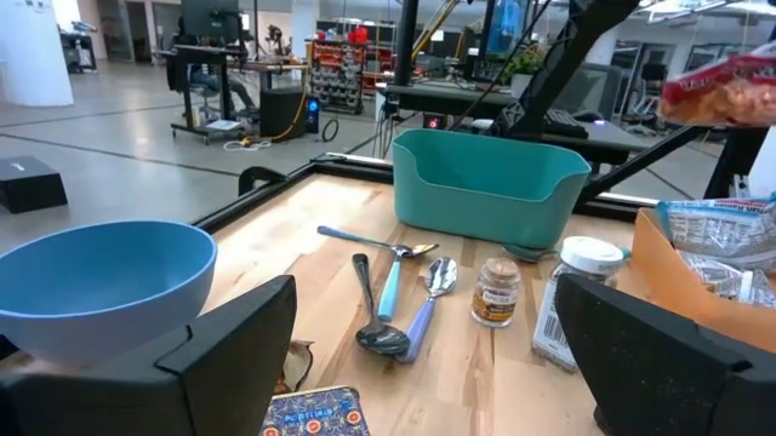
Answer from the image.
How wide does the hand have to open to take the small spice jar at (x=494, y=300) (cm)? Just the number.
3.7

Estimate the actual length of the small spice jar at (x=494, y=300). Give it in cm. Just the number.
6.4

